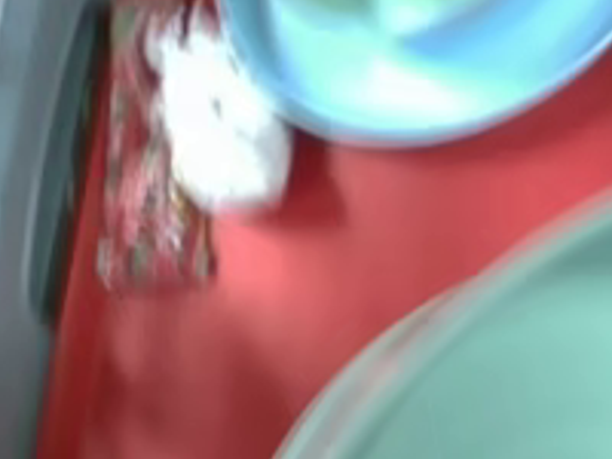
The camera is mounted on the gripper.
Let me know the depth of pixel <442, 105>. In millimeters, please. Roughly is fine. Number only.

372

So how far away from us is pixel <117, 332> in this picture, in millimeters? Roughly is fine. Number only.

420

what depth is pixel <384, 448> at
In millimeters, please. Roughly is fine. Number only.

122

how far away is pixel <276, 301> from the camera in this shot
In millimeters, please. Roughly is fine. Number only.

391

